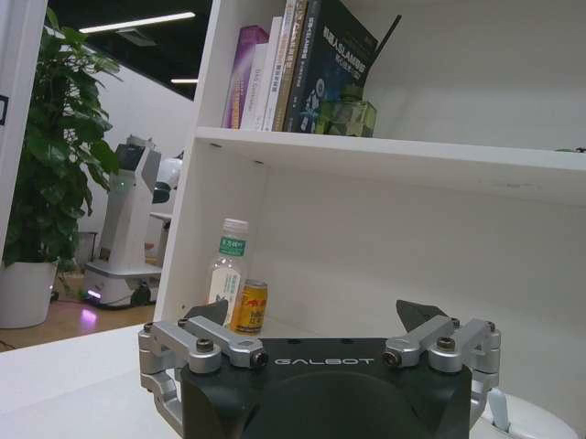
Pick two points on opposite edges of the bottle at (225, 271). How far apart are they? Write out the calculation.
True size ≈ 5.6 cm
Edge pixels: (211, 270), (245, 274)
Size in the image = √((245 - 211)² + (274 - 270)²) = 34 px
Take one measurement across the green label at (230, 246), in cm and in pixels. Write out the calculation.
True size ≈ 4.1 cm
Edge pixels: (220, 244), (245, 249)
Size in the image = √((245 - 220)² + (249 - 244)²) = 25 px
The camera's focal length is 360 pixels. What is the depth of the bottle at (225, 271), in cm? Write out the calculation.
Distance from the camera = focal length × true size / size in the image = 360 × 5.6 / 34 = 59.3 cm
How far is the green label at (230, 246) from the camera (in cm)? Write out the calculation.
Distance from the camera = focal length × true size / size in the image = 360 × 4.1 / 25 = 59.0 cm
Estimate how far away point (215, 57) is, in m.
0.62
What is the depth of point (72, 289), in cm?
295.7
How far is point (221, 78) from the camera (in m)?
0.64
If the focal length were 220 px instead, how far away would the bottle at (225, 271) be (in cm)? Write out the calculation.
Distance from the camera = focal length × true size / size in the image = 220 × 5.6 / 34 = 36.2 cm
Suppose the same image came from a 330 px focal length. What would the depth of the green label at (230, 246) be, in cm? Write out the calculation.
Distance from the camera = focal length × true size / size in the image = 330 × 4.1 / 25 = 54.1 cm
